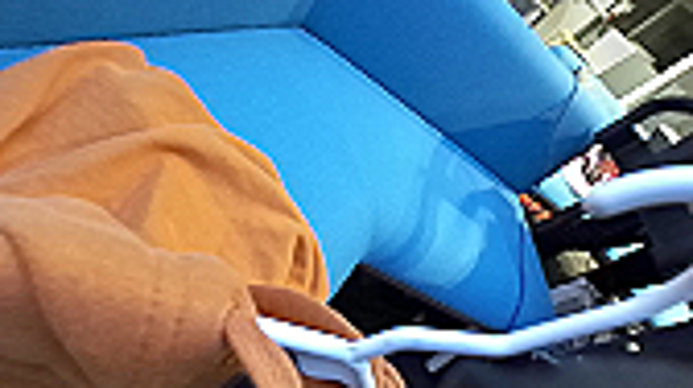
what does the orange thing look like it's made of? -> soft woven fabric
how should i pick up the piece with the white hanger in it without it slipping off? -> grip the hanger, keep it level
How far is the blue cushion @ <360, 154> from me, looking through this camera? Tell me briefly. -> Roughly 76.7 cm.
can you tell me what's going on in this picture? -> a close-up of an orange garment on a white hanger, in front of a bright blue padded seat with some blurry clutter off to the right.
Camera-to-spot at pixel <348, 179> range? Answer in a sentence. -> The spot at pixel <348, 179> sits about 69.8 cm away.
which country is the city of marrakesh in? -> marrakesh is in morocco.
